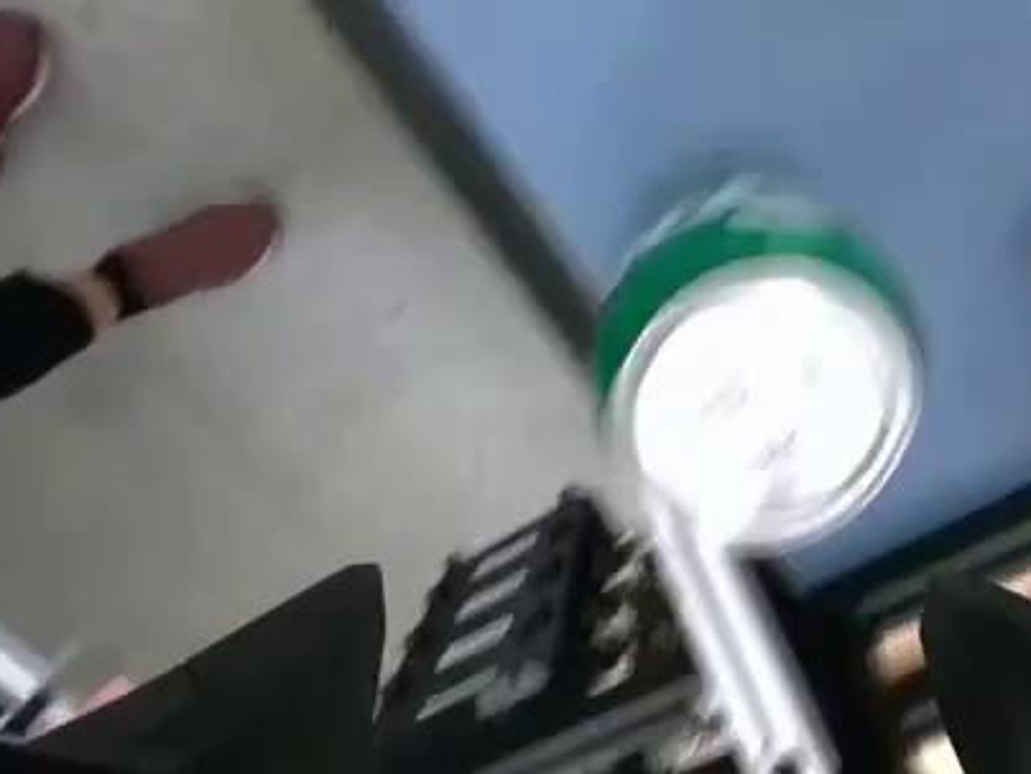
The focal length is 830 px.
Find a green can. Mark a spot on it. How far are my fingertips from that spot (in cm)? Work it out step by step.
Where the fingertips would meet: pixel (671, 607), depth ≈ 10.9 cm
Green can: pixel (761, 356), depth ≈ 15.5 cm
Forward = object depth − fingertip depth = 15.5 − 10.9 = 4.6 cm
Right of the fingertips ≈ 2.1 cm
Down from the fingertips ≈ -3.9 cm
Distance = √(forward² + right² + down²) = √(4.6² + 2.1² + (-3.9)²) = 6.4 cm
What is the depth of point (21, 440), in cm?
131.1
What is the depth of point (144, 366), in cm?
123.3
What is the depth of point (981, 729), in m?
0.093
